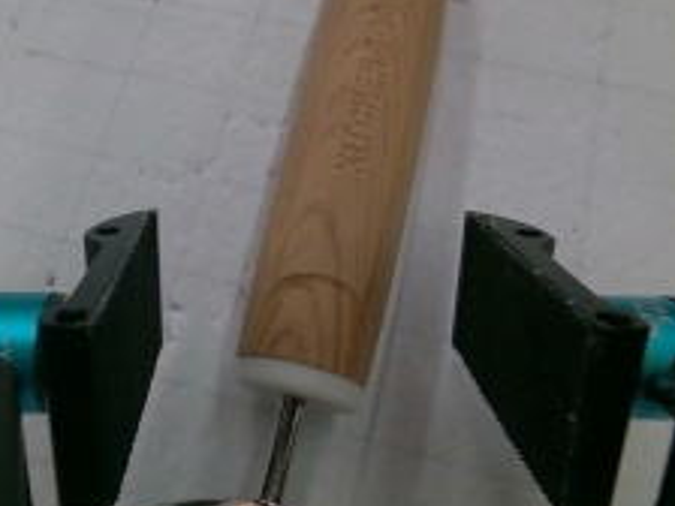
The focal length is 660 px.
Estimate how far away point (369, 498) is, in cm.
10.8
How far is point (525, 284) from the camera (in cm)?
7.7
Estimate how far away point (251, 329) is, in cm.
10.1
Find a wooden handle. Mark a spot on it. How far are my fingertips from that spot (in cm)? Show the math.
Where the fingertips would meet: at (307, 265), depth ≈ 11.2 cm
Wooden handle: at (342, 191), depth ≈ 10.6 cm
Forward = object depth - fingertip depth = 10.6 - 11.2 = -0.6 cm
Right of the fingertips ≈ 0.5 cm
Down from the fingertips ≈ -1.2 cm
Total distance = sqrt(forward^2 + right^2 + down^2) = sqrt((-0.6)^2 + 0.5^2 + (-1.2)^2) = 1.4 cm
